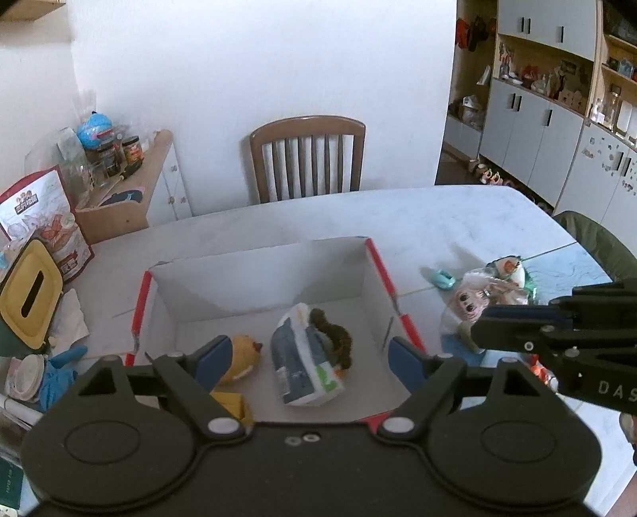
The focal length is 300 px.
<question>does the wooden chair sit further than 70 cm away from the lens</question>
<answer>Yes</answer>
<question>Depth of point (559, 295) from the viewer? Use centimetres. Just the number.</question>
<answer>41.3</answer>
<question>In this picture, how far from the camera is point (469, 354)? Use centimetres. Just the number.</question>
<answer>35.0</answer>
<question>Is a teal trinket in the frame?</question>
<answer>Yes</answer>
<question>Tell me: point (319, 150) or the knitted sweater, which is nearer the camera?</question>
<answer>Not found</answer>
